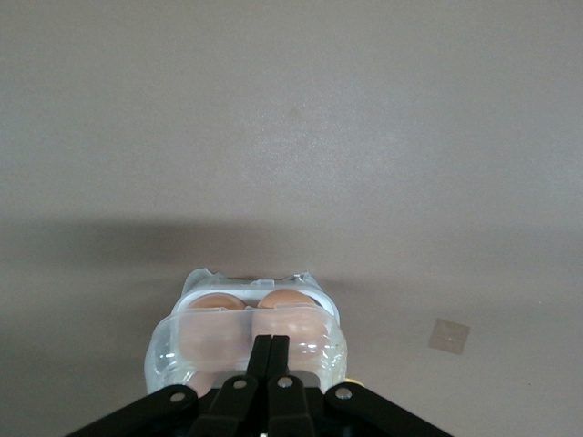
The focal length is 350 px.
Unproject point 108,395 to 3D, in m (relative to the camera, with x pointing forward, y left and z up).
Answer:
(0.237, 0.126, -0.117)

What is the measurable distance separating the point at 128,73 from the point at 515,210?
28.8cm

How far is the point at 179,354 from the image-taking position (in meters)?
0.172

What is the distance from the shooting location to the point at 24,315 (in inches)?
8.86

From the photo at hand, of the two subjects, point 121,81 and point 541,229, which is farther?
point 541,229

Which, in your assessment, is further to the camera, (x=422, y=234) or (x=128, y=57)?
(x=422, y=234)

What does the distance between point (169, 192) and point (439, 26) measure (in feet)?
0.713

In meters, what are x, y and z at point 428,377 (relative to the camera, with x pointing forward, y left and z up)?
(0.269, -0.103, -0.119)

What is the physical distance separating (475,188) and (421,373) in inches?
5.74

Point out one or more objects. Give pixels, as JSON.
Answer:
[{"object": "box", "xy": [248, 337]}]

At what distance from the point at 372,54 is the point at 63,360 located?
291 mm

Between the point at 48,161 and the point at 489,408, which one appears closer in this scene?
the point at 48,161

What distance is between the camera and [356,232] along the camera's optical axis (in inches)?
9.84

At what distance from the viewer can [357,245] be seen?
0.251 m

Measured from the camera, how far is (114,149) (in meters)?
0.223

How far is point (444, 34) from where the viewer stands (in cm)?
24.5

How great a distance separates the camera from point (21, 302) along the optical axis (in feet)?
0.735

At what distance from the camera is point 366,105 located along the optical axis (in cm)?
24.2
